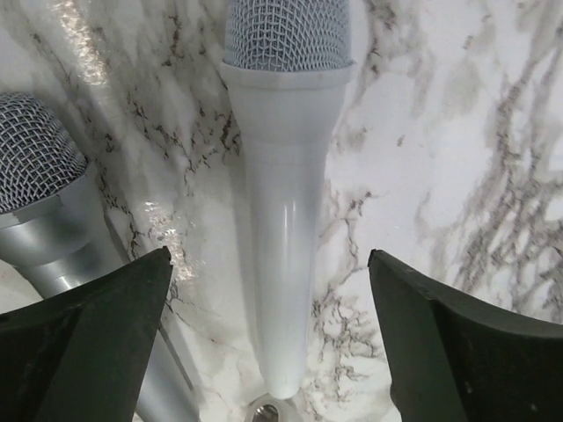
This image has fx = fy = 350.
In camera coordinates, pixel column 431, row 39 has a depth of 16 cm.
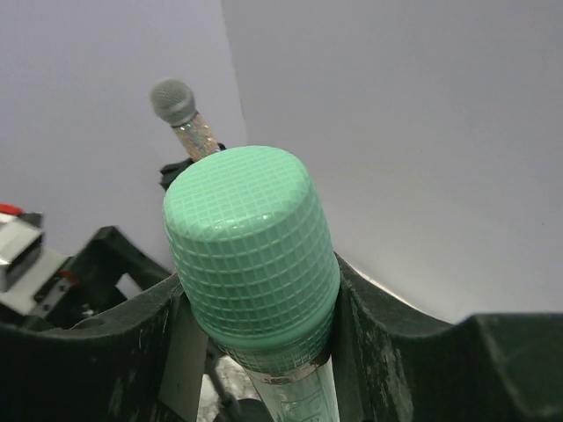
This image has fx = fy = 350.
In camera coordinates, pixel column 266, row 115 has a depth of 70 cm.
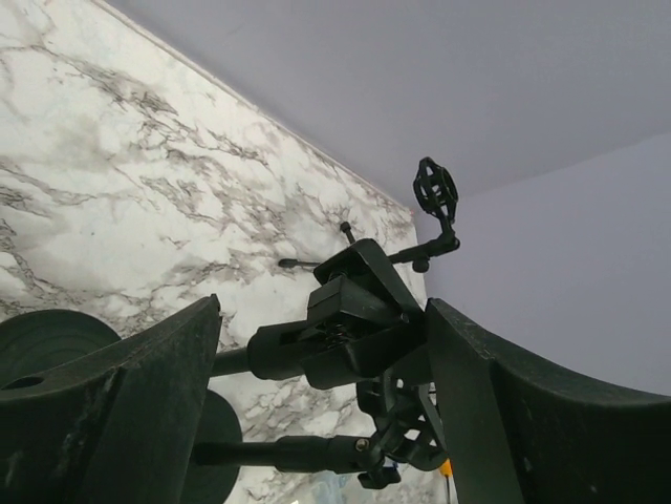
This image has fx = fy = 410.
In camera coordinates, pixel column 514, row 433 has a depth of 7 cm.
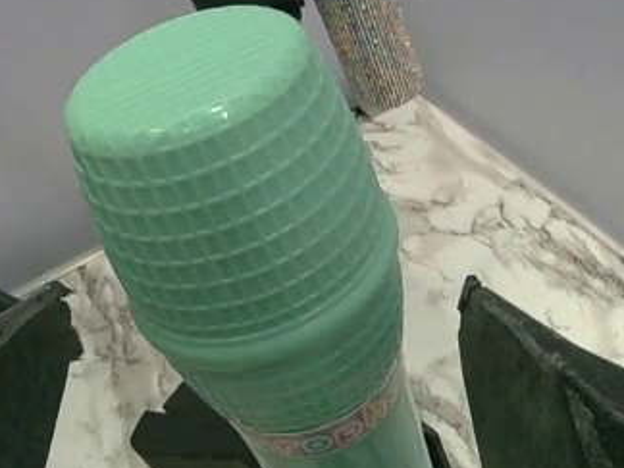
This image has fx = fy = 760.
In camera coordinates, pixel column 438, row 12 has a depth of 67 cm.
